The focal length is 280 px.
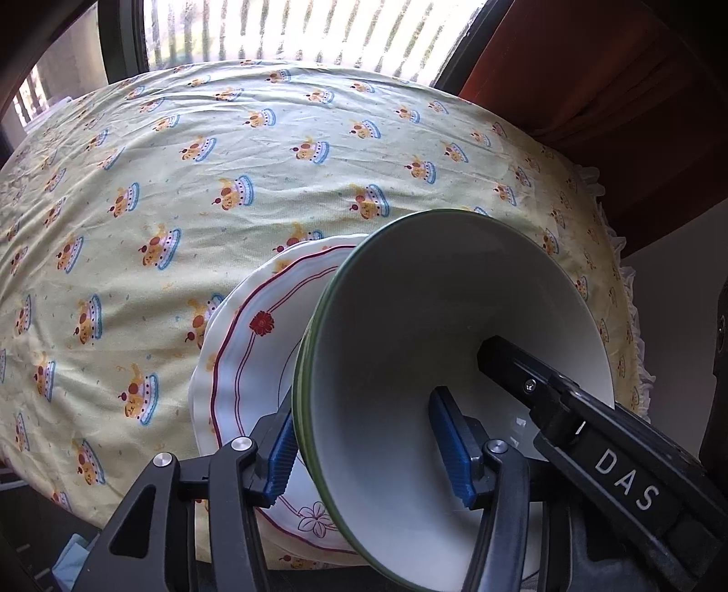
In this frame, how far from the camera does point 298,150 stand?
0.23 metres

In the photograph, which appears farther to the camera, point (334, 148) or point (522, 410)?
point (334, 148)

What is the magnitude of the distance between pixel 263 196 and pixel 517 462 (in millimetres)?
240

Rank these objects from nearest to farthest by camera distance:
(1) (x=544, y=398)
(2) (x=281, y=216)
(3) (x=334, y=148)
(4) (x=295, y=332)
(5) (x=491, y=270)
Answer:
1. (1) (x=544, y=398)
2. (5) (x=491, y=270)
3. (4) (x=295, y=332)
4. (2) (x=281, y=216)
5. (3) (x=334, y=148)

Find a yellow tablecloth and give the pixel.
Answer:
[191, 191]

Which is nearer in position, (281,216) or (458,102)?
(281,216)

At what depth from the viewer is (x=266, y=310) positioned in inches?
5.36

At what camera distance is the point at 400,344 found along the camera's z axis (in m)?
0.11

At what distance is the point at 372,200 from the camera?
234mm

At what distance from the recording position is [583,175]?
415 millimetres

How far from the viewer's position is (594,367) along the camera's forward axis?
9.3cm

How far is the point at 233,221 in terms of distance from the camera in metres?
0.19

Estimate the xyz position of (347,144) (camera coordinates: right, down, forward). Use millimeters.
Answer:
(-20, -180, 250)

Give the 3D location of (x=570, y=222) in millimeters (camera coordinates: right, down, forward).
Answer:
(325, -152, 341)

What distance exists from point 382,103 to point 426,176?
0.476 feet

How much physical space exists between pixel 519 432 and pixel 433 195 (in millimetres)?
229

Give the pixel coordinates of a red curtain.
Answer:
(614,68)

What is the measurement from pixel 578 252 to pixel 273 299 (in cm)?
41.4

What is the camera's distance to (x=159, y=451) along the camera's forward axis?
135mm
